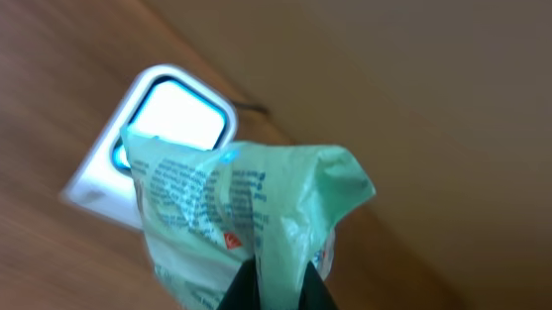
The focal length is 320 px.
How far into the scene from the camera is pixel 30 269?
0.24m

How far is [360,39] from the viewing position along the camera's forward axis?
0.30 metres

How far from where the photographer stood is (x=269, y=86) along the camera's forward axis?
15.26 inches

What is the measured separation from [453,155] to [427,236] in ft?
0.71

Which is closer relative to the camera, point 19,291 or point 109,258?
point 19,291

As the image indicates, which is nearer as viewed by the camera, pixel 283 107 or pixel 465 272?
pixel 283 107

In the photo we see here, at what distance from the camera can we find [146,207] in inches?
4.48

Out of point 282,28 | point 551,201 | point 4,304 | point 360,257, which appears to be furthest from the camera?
point 360,257

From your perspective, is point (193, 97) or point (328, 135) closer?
point (193, 97)

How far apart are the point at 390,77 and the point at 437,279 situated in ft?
1.72

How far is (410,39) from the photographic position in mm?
279

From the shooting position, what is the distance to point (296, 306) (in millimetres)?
75

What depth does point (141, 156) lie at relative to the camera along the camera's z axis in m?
0.12

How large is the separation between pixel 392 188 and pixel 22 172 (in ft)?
1.39

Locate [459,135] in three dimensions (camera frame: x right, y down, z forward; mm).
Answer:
(197, -21, 342)

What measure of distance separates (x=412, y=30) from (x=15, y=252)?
1.181 ft

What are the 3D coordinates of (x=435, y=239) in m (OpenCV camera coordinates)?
(0.267, 0.141, 0.529)

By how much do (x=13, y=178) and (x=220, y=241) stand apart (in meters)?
0.24

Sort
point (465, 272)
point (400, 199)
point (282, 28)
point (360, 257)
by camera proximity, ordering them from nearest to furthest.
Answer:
point (282, 28) → point (400, 199) → point (360, 257) → point (465, 272)

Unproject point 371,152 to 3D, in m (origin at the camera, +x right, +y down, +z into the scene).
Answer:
(0.123, -0.004, 0.415)

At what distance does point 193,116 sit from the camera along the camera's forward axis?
26.8 cm

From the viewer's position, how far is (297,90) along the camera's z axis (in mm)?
375

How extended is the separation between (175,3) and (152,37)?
4.5 centimetres
